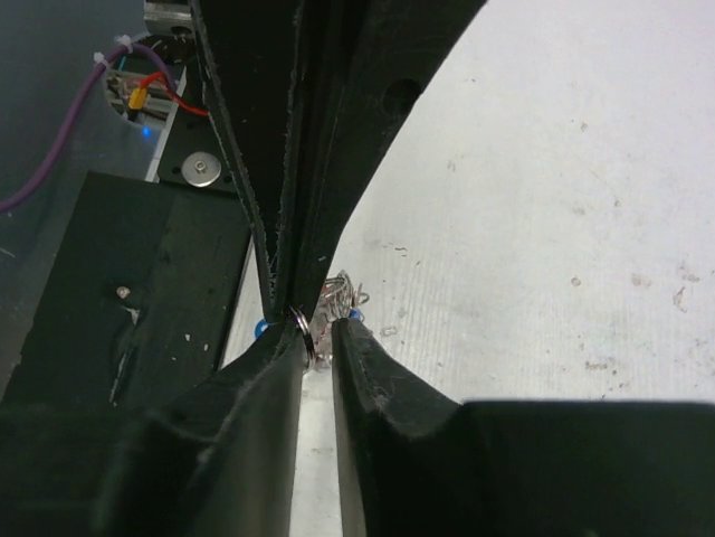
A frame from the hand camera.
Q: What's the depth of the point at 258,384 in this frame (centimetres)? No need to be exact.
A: 9
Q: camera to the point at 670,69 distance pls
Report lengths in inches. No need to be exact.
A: 17
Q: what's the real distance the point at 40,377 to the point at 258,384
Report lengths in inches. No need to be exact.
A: 12
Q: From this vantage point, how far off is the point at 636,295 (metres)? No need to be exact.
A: 0.37
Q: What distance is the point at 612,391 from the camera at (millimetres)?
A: 343
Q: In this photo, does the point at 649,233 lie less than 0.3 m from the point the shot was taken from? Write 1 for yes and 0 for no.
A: 0
